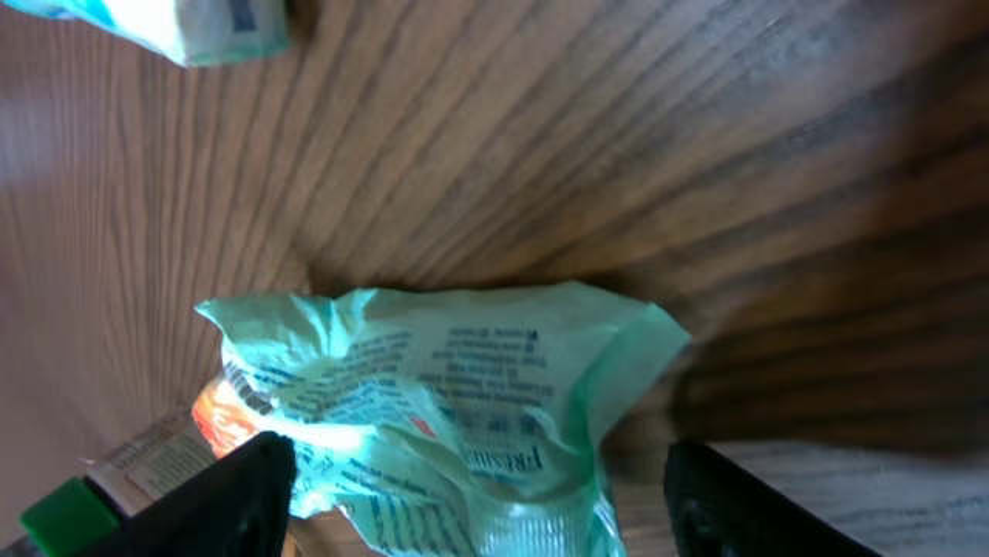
Q1. Say whether the packet at column 448, row 396 is less than 3 centimeters from the pincer tips. Return JSON.
A1. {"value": true}

